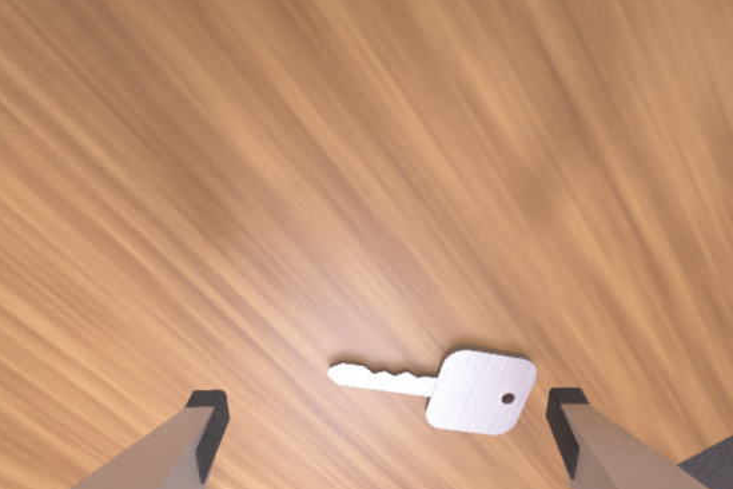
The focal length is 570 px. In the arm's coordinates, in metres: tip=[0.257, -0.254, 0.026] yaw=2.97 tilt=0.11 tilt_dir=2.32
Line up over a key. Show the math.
Key: at (457, 386)
Where the gripper would land: (376, 316)
Offset right in the image ≈ 0.022 m
Offset up in the image ≈ -0.022 m
Image right, in the arm's axes = (cos(yaw), sin(yaw)) = (cos(2.97), sin(2.97)) = (-0.985, 0.171)
Image up, in the arm's axes = (-sin(yaw), cos(yaw)) = (-0.171, -0.985)
Move = offset right * image right + offset up * image up = 0.022 * (-0.985, 0.171) + (-0.022) * (-0.171, -0.985) = (-0.018, 0.025) m
Target = tip + move = (0.257, -0.254) + (-0.018, 0.025) = (0.239, -0.229) m
Length of the move = sqrt((-0.018)^2 + 0.025^2) = 0.031 m
Lined up before moving (within 0.02 m)? 0.031 >= 0.02, so no
